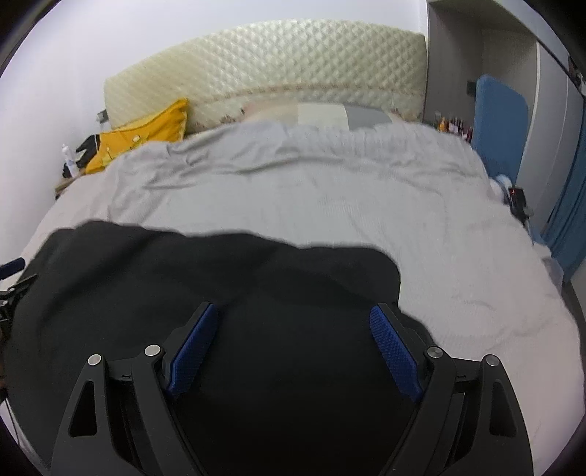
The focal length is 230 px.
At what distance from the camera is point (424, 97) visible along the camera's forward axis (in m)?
0.818

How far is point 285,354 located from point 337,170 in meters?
0.454

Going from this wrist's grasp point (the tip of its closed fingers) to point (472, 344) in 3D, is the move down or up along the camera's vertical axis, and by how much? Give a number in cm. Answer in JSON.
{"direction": "down", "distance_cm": 8.3}

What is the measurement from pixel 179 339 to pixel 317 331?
0.067 meters

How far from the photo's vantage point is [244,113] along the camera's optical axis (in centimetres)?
85.7

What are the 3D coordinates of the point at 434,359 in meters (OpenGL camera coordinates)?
(0.051, -0.041, -0.061)

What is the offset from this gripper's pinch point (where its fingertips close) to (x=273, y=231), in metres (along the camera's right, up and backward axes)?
(-0.030, 0.059, -0.239)

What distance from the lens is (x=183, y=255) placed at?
0.139 meters

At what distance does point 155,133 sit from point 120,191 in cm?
49.2

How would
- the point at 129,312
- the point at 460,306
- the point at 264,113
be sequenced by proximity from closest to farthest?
the point at 129,312 → the point at 460,306 → the point at 264,113

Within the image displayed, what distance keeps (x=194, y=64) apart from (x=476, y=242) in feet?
4.143

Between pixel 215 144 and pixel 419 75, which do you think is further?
pixel 419 75

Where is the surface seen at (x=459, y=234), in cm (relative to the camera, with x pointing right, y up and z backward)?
(30.7, 1.8, -32.3)

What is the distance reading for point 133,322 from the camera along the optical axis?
0.345ft

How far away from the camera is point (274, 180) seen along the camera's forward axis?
0.480 meters

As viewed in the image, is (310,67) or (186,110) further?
(186,110)

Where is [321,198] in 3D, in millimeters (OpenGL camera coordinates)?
(59, 88, -420)

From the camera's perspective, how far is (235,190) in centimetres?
46.4

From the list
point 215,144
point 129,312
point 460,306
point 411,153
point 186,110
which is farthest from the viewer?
point 186,110

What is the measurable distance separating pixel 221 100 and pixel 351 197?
89.2 cm

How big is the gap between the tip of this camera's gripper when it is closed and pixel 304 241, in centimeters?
22.4

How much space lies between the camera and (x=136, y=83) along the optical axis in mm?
758

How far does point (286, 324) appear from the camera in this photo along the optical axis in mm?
112

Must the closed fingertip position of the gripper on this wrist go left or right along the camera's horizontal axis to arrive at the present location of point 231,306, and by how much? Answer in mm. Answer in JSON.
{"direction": "left", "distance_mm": 34}

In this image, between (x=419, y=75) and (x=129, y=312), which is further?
(x=419, y=75)

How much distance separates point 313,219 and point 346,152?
0.258 m

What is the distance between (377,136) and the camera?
54.4cm
